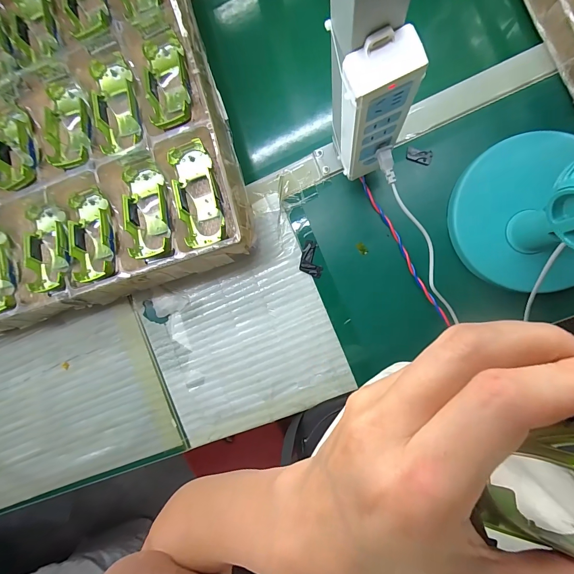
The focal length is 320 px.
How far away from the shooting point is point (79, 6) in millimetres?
445

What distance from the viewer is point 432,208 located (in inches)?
17.57

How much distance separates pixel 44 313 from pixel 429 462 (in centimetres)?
53.4

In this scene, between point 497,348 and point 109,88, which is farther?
point 109,88

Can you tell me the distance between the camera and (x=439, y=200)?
448 mm

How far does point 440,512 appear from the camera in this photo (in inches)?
3.26

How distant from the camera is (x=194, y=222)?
0.424 meters

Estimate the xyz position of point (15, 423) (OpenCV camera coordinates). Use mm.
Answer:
(-454, 229, 533)

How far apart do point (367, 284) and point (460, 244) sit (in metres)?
0.129

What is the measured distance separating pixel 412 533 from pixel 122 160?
0.507 m

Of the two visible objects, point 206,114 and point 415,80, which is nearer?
point 415,80

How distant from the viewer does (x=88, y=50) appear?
42.6 cm

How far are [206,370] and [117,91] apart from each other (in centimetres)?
42.1

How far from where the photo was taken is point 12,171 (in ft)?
1.504

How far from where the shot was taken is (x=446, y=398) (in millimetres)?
93

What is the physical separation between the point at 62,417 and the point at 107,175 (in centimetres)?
40.2

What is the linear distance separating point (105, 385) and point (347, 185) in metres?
0.500

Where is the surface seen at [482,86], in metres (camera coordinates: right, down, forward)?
(0.267, -0.273, 0.435)

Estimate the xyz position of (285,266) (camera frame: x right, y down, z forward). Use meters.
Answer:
(-0.003, -0.030, 0.469)

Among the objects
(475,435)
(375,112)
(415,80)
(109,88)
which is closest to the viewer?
(475,435)

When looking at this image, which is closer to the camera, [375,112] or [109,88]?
[375,112]

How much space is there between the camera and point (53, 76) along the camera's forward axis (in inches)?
17.39

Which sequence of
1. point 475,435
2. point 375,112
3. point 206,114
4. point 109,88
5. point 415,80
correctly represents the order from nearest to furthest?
point 475,435 < point 415,80 < point 375,112 < point 206,114 < point 109,88
